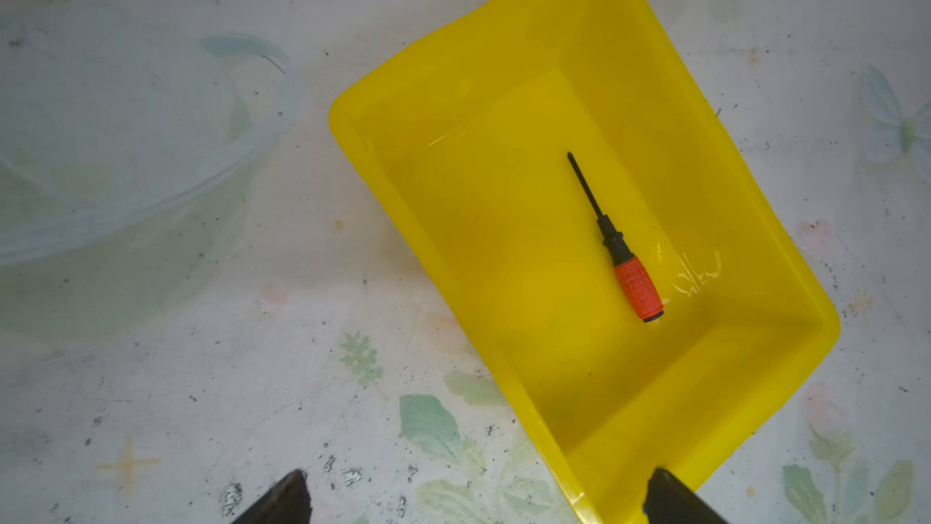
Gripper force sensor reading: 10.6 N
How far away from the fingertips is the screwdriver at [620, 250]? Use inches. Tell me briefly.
About 8 inches.
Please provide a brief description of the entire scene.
A yellow rectangular bin containing a single red and black screwdriver rests on a worn, pale surface with faded botanical prints. Part of a translucent container is visible at the upper left. Two dark gripper tips appear at the bottom edge of the view.
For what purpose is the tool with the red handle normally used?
Tightening or loosening screws
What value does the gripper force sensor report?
The gripper force sensor reports 10.6 N.
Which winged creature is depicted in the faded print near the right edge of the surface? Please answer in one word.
Butterfly
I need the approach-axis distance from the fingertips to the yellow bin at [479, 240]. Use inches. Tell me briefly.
Approx. 7 inches.
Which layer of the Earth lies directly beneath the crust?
The mantle
